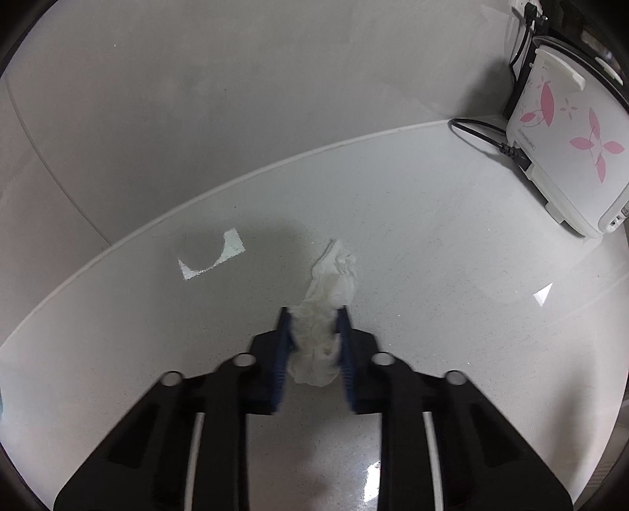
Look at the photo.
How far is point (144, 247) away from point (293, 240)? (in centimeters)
11.2 cm
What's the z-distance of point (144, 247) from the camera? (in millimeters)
147 mm
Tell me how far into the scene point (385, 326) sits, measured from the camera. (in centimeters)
12.7 cm
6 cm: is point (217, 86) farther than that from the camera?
yes
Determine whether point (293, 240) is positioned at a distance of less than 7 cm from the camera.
no
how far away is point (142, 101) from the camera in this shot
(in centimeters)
8.8 cm
